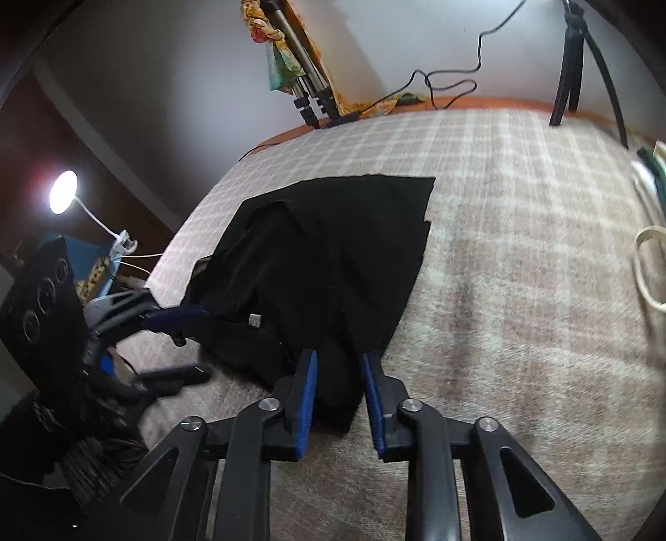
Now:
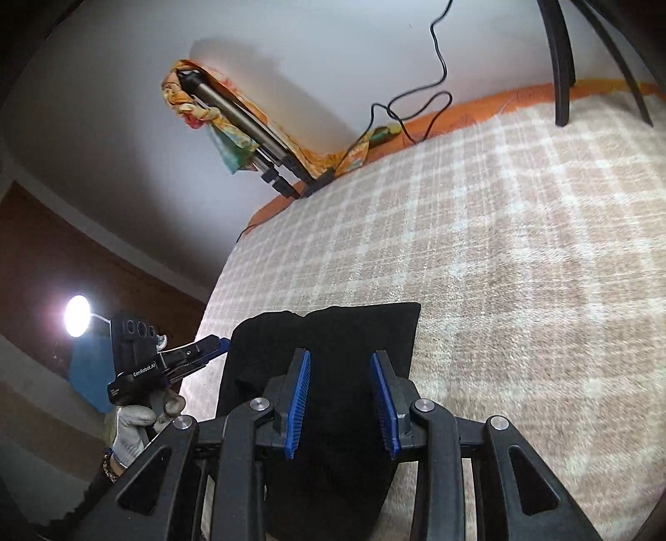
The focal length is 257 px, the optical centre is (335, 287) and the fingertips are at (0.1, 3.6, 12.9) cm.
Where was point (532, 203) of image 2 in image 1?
[522, 175]
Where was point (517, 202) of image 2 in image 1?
[510, 171]
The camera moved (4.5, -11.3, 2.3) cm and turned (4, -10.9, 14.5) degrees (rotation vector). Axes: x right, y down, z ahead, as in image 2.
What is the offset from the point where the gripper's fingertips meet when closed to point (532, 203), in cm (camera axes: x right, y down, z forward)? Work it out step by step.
Match in image 1: (522, 175)
Lens distortion: too large to triangulate
Estimated depth ≈ 12.7 cm
Right of the camera ≈ 13.1 cm
Down from the camera ≈ -5.7 cm
From the fingertips = (right, down, depth) − fingertips = (13.1, -5.7, 12.7) − (0.1, 3.6, 12.9) = (13.0, -9.3, -0.2) cm
Between the fingers? no
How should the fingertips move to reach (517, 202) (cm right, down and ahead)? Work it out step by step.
Match in image 1: (510, 171)
Lens distortion: too large to triangulate
Estimated depth ≈ 13.5 cm
Right of the camera ≈ 12.3 cm
Down from the camera ≈ -5.8 cm
From the fingertips = (right, down, depth) − fingertips = (12.3, -5.8, 13.5) − (0.1, 3.6, 12.9) = (12.2, -9.4, 0.6) cm
Between the fingers? no
